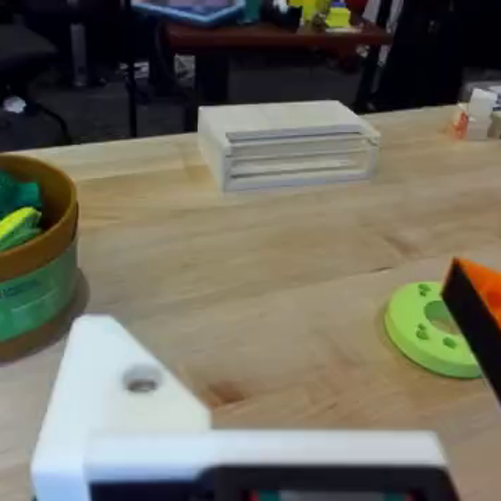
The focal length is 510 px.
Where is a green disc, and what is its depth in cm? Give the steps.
Pixel: (426, 336)
Endpoints: (404, 287), (444, 374)
Size in the image = √((444 − 404)² + (374 − 287)²) = 96 px
Physical size ≈ 7.5 cm
Distance = focal length × physical size ÷ size in the image = 510 × 7.5 ÷ 96 = 39.8 cm
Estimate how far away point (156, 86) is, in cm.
292.8
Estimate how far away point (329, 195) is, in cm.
56.0
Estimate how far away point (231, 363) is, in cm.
36.5
